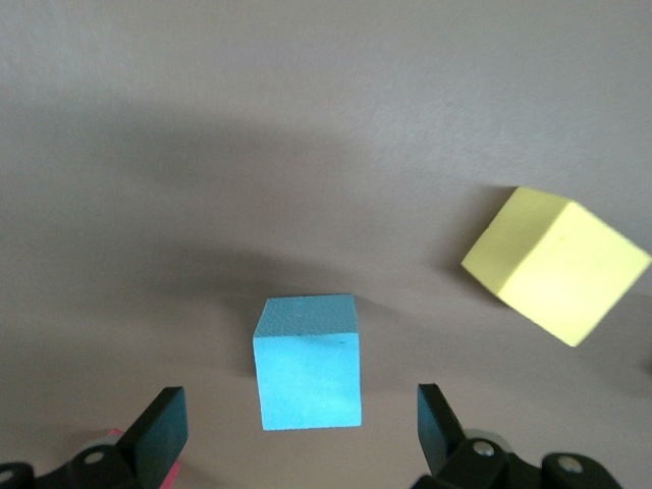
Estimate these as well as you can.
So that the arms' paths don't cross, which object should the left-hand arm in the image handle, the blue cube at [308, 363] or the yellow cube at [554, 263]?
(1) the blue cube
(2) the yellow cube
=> (1)
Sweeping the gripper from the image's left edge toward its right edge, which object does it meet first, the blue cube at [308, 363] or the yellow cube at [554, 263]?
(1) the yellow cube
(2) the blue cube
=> (2)
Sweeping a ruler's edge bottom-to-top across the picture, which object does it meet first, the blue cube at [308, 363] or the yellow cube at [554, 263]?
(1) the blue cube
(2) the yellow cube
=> (1)
